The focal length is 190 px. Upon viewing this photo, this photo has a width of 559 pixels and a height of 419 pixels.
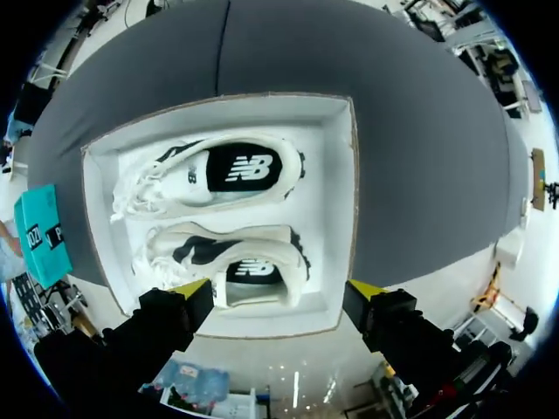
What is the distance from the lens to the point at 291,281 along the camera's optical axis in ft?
0.66

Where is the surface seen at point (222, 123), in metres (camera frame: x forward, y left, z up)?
(0.218, 0.077, 0.122)

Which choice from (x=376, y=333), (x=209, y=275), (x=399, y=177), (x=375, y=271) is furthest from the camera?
(x=375, y=271)

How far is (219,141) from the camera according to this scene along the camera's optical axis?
6.71 inches

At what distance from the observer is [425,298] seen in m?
0.38

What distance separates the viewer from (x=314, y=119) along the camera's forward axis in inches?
8.44

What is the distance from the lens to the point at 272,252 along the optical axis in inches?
8.16

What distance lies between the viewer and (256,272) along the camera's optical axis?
9.77 inches

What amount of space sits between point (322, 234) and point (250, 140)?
18.0 cm

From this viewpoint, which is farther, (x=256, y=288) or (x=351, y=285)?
(x=256, y=288)

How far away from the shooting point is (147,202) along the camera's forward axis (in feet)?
0.61

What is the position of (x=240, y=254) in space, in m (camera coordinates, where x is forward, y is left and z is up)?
(0.202, 0.044, -0.045)

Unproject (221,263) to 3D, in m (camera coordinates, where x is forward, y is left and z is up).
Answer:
(0.196, 0.066, -0.055)

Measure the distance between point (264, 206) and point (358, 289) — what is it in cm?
20.2

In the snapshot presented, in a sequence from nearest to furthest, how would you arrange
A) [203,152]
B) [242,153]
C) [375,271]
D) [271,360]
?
[203,152], [242,153], [375,271], [271,360]

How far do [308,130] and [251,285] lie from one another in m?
0.24

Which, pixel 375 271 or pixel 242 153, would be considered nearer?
pixel 242 153

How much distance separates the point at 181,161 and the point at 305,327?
0.26 metres

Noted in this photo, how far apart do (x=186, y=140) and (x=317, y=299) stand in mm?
336

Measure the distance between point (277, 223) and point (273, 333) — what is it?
163 millimetres

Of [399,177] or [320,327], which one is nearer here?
[320,327]

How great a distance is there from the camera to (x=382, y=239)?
302mm

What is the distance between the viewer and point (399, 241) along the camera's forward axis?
30.7 centimetres
